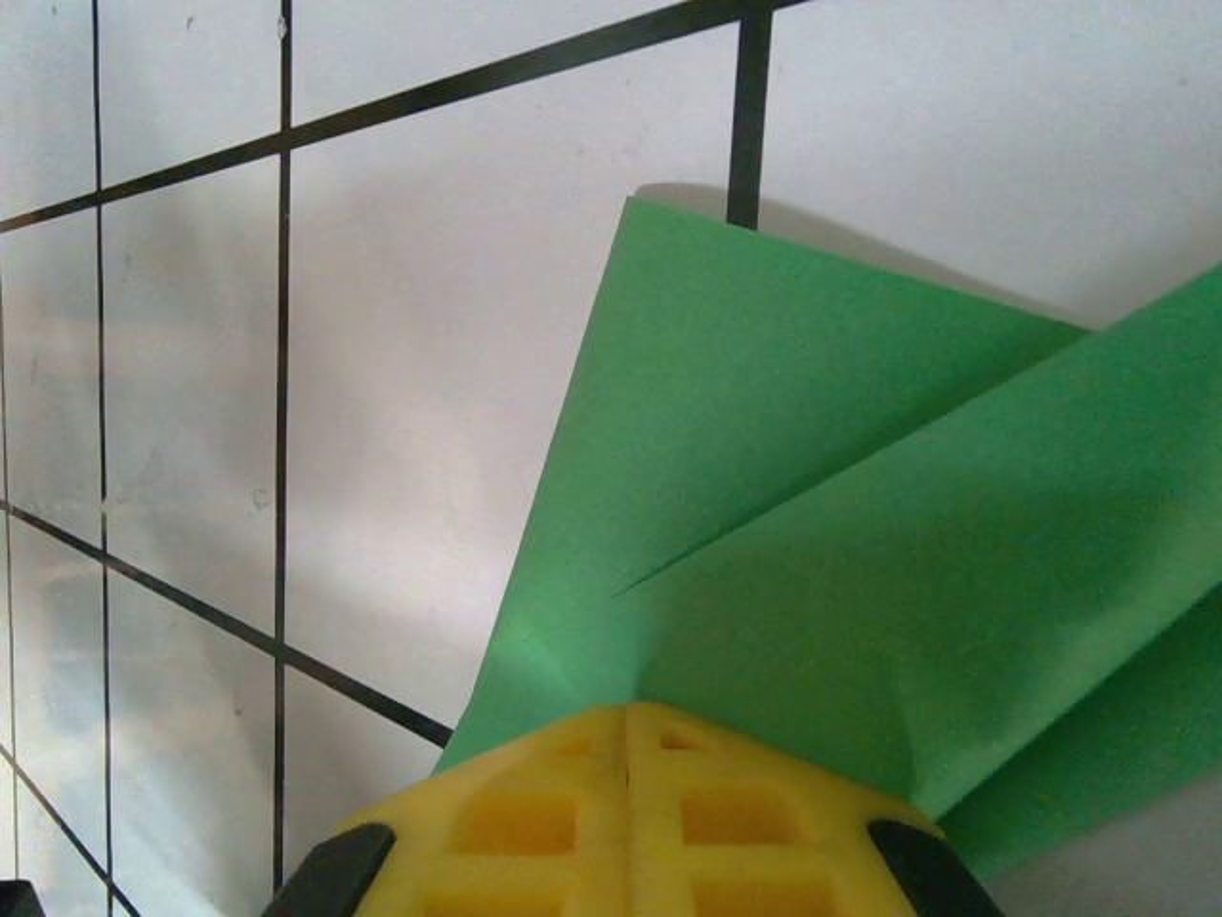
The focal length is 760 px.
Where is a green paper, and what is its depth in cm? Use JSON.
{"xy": [863, 514], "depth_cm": 7.1}
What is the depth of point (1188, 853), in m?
0.061
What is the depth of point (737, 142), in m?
0.083
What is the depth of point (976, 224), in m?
0.068
